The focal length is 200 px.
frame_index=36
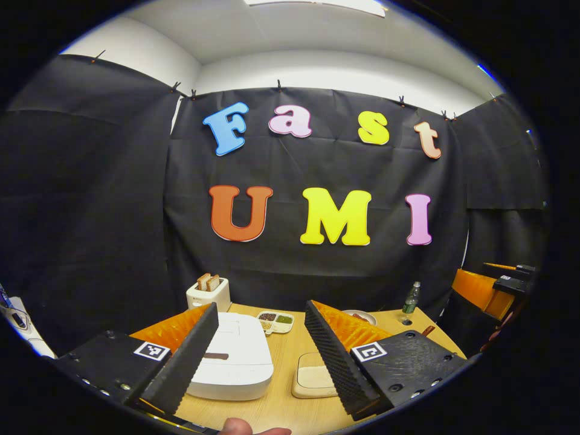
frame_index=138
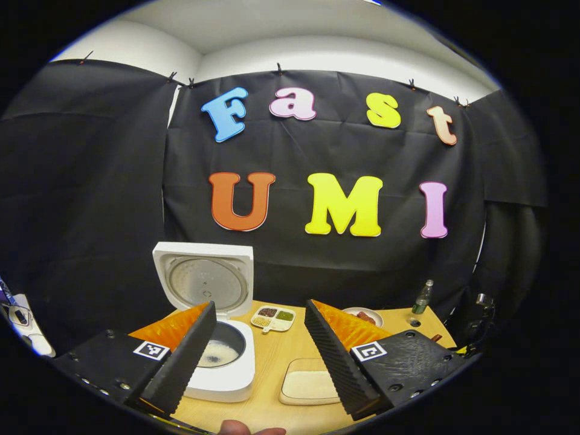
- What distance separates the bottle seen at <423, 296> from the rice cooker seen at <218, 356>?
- Around 71.1 centimeters.
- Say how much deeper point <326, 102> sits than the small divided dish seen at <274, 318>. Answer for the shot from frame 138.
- Roughly 13.9 centimeters farther from the camera.
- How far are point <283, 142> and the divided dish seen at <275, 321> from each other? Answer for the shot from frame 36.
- Roughly 91.1 centimeters.
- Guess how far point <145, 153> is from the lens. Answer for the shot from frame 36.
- Close to 68.1 centimeters.
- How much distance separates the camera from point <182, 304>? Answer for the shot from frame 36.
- About 84.2 centimeters from the camera.
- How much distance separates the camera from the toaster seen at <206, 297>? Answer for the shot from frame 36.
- Roughly 54.6 centimeters.
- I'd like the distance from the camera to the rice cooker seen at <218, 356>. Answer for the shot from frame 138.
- 34.7 centimeters from the camera.
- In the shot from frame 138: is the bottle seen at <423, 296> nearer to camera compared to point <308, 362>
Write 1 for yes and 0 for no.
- 0
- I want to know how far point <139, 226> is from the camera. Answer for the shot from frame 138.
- Looks like 67.5 centimeters.
